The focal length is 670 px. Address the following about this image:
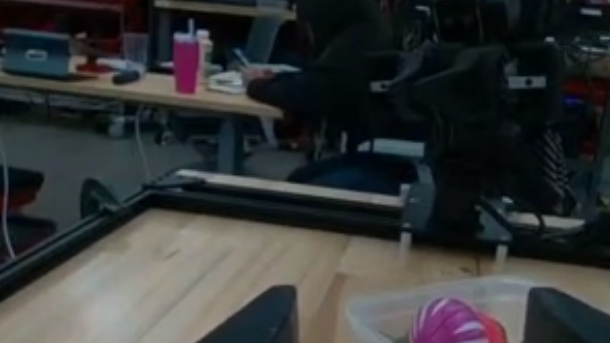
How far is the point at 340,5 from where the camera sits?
6.734ft

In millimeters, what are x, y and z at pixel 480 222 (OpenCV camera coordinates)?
(204, 59, 762)

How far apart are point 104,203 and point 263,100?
4.673 ft

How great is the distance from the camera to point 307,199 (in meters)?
0.859

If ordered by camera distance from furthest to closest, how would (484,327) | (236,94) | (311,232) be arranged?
(236,94)
(311,232)
(484,327)

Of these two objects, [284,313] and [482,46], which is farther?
[482,46]

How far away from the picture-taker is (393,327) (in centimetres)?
48.3

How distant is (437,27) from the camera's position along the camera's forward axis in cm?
61.1

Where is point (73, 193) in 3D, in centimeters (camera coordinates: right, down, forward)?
(-116.7, 11.5, 348.0)

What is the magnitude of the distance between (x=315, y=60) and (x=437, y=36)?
1493 millimetres

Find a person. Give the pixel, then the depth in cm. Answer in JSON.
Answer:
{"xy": [331, 36], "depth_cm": 207.0}

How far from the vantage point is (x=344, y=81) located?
2041mm

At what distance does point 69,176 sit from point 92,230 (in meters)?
3.181

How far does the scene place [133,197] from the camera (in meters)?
0.805

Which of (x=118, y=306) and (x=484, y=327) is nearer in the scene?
(x=484, y=327)

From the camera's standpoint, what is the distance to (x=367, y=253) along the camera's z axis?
0.723m

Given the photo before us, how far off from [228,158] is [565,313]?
245.0 centimetres

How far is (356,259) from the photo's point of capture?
2.319 feet
